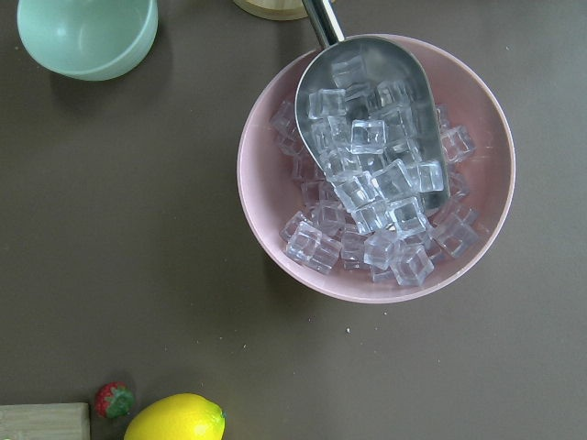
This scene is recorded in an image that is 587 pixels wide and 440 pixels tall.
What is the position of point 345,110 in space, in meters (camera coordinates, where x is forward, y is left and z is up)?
(0.325, -0.039, 0.083)

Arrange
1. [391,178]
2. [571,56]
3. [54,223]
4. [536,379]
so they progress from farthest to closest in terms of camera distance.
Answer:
1. [54,223]
2. [571,56]
3. [536,379]
4. [391,178]

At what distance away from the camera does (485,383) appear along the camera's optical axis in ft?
1.230

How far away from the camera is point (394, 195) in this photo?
1.033 feet

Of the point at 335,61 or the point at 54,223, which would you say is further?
the point at 54,223

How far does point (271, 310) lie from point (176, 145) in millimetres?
191

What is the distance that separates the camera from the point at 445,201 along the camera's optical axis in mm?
315

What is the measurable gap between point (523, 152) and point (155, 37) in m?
0.384

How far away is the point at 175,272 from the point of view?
1.365ft

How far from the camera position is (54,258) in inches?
16.96

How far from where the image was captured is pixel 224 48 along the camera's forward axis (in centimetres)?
43.5

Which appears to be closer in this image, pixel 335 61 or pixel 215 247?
pixel 335 61

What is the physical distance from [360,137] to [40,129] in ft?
1.131

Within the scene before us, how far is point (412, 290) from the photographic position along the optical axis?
307 mm

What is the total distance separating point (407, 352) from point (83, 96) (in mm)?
414

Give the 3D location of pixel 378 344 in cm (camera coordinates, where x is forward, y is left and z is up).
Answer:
(38.8, -7.7, -11.5)

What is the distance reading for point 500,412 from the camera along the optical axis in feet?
1.218

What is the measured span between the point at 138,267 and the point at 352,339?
220mm

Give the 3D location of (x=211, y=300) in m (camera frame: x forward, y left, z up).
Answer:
(0.409, 0.080, -0.079)

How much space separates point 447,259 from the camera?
32.1 centimetres

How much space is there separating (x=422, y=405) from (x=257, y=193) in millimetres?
239

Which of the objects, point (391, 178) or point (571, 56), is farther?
point (571, 56)

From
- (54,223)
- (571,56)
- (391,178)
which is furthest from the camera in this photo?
(54,223)
